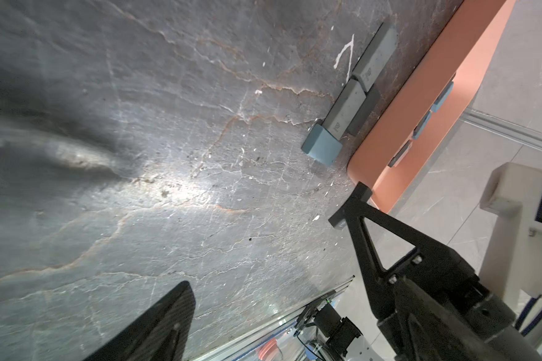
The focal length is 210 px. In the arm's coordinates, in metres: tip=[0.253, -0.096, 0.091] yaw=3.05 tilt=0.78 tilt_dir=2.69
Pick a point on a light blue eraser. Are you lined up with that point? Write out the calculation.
Light blue eraser: at (321, 149)
Spot straight below the gripper: (214, 195)
Error right in the picture ≈ 0.094 m
Error up in the picture ≈ -0.002 m
Picture right, in the arm's axes = (cos(yaw), sin(yaw)) = (cos(3.05), sin(3.05)) = (-0.996, 0.091)
Picture up, in the arm's axes = (-sin(yaw), cos(yaw)) = (-0.091, -0.996)
Move = error right · picture right + error up · picture up = 0.094 · (-0.996, 0.091) + (-0.002) · (-0.091, -0.996) = (-0.093, 0.011) m
Target = tip + move = (0.253, -0.096) + (-0.093, 0.011) = (0.160, -0.085) m
Distance to move = √((-0.093)² + 0.011²) = 0.094 m
Lined up (within 0.02 m)? 0.094 ≥ 0.02, so no
